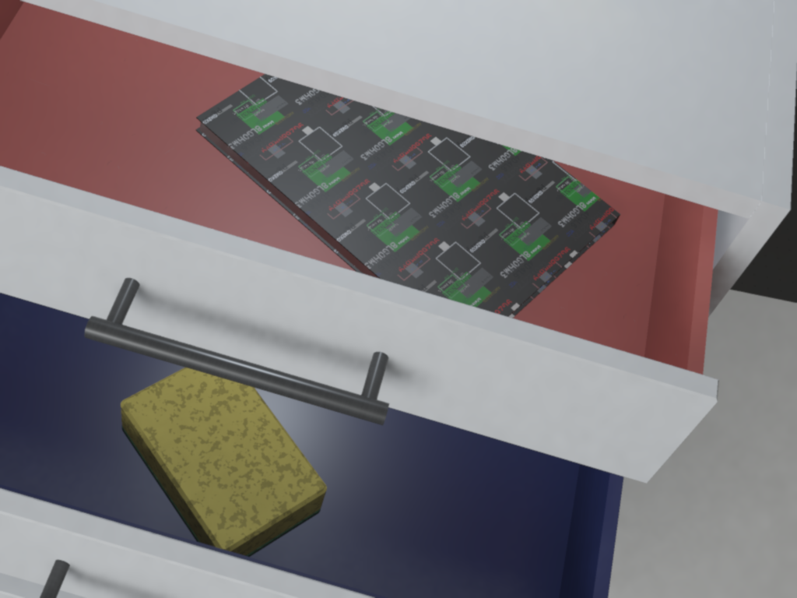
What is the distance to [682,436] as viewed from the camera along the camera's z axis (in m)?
0.557

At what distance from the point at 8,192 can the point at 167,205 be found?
0.428 ft

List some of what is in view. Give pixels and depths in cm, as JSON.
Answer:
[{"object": "sponge", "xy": [222, 460], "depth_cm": 65.0}]

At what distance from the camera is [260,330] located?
0.568m

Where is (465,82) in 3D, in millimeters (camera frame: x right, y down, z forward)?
(34, -110, 583)

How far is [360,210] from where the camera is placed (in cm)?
65.0

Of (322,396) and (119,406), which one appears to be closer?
(322,396)

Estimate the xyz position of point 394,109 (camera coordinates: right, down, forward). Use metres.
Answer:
(-0.002, -0.096, 0.582)

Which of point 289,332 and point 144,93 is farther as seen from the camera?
point 144,93

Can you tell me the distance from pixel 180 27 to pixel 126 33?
0.151 m

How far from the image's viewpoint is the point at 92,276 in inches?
22.18

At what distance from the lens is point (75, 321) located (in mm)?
719

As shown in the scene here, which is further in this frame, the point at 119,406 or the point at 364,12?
the point at 119,406

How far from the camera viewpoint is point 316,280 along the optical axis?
52.3 centimetres

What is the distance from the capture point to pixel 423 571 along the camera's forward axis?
67.2cm

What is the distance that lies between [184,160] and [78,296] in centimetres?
11.8

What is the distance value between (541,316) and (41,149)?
0.971ft

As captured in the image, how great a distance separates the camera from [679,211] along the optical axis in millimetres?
664
